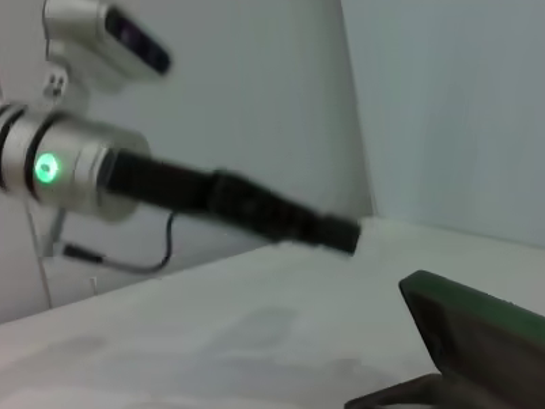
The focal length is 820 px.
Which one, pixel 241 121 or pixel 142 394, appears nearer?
pixel 142 394

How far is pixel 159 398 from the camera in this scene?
1.845 feet

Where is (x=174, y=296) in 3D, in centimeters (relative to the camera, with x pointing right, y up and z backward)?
(-9.0, -8.6, -77.5)

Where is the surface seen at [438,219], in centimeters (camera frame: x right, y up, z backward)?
(17.3, -1.6, -85.2)

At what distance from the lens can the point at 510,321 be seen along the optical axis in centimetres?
36.6

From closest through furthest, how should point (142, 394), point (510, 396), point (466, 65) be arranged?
point (510, 396)
point (142, 394)
point (466, 65)

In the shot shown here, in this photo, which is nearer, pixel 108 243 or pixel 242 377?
pixel 242 377

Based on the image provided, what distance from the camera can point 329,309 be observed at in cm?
67.5

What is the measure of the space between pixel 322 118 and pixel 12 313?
37.8 centimetres

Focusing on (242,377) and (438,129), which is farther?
(438,129)

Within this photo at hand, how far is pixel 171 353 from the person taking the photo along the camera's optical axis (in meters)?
0.637

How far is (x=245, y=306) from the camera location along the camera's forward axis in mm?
717

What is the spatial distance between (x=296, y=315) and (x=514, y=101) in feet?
0.860

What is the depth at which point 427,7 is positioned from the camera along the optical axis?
2.513 ft

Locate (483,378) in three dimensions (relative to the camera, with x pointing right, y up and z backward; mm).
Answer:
(108, -89, -421)

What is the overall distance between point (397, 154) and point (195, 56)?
23.9 cm

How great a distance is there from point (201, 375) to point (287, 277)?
0.677 feet

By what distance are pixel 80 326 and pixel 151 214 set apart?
14.9 cm

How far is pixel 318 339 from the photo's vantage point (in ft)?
2.021

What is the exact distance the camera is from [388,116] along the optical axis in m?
0.877

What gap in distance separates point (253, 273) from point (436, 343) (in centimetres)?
37.7

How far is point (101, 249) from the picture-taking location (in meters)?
0.815

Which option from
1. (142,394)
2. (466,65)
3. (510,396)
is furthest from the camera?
(466,65)
